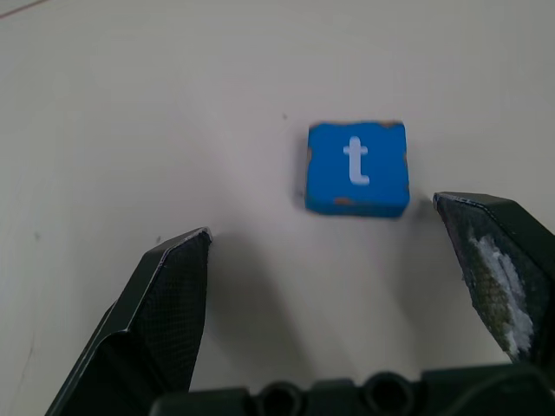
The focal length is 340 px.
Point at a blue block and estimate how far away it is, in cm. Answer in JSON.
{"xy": [357, 175], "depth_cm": 10.0}
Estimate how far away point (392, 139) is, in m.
0.103
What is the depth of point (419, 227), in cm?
10.4
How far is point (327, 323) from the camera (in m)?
0.095
